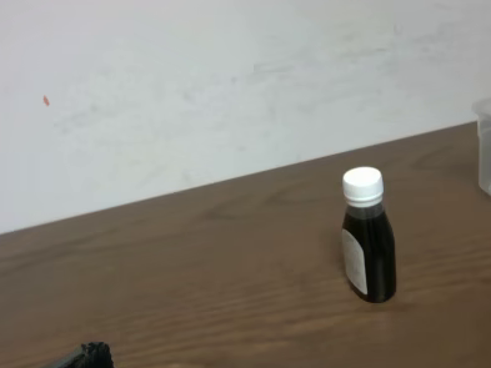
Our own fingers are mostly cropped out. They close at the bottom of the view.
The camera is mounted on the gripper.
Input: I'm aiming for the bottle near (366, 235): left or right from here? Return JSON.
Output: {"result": "right"}
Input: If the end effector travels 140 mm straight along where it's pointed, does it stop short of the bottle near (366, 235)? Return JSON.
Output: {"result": true}
